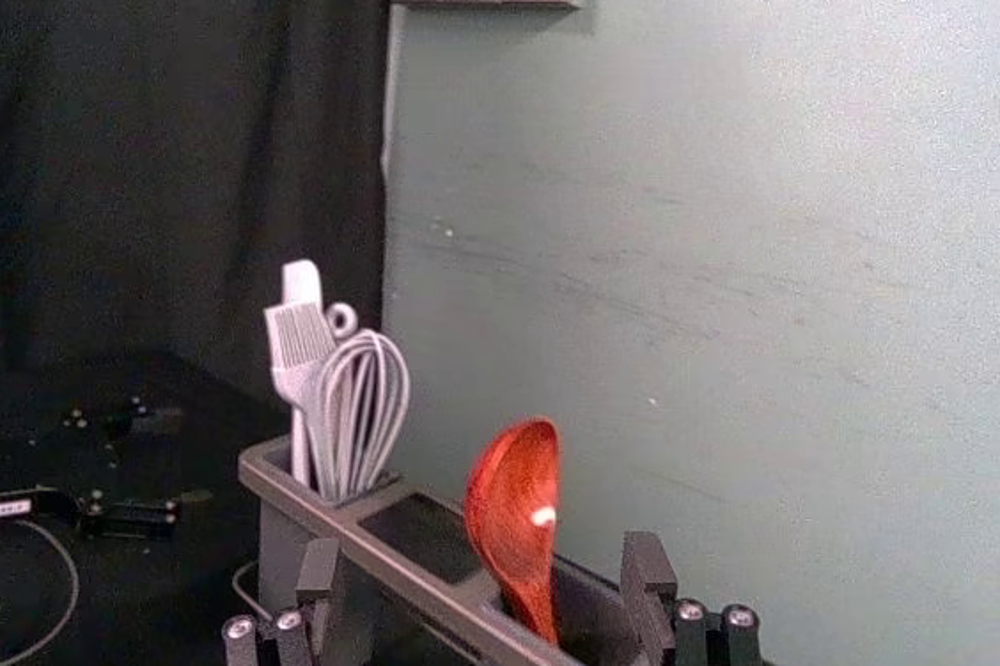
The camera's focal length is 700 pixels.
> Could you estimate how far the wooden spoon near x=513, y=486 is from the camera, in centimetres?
around 28.4 centimetres
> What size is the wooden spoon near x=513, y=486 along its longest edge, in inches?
around 2.9 inches
